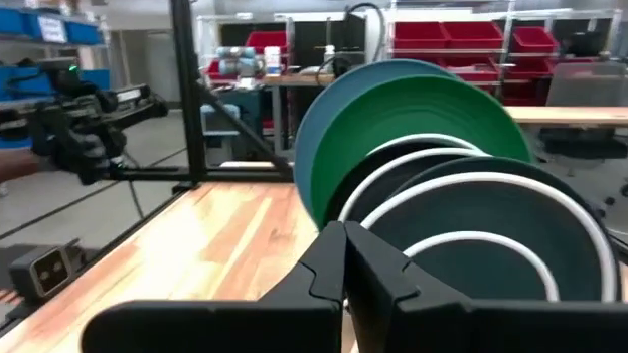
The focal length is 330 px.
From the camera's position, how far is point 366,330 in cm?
7.6

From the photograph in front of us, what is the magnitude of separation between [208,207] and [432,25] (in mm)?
3444

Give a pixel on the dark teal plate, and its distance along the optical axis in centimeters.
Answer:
(493, 256), 21.7 centimeters

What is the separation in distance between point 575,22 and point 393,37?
2215mm

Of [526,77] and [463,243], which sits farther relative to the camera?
[526,77]

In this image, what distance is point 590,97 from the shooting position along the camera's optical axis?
2.617 meters

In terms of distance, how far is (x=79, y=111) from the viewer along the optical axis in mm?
673

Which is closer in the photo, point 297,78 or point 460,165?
point 460,165

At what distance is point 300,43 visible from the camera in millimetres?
3833

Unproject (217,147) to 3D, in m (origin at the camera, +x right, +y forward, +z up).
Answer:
(-0.800, 2.685, 0.243)

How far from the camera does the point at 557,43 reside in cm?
357.0

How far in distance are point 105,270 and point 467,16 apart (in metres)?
3.987

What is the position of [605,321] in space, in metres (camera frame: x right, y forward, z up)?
(0.031, 0.034, -0.015)

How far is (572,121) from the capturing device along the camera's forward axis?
187.2cm

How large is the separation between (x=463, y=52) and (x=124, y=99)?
3344 mm

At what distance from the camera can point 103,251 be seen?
47.6 cm

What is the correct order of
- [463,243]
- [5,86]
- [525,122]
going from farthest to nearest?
1. [5,86]
2. [525,122]
3. [463,243]

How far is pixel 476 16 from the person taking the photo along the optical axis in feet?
11.201
